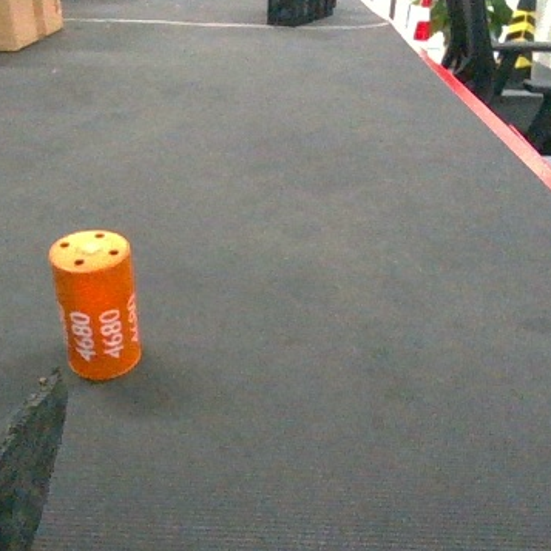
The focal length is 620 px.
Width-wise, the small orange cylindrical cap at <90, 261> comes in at 42 millimeters.
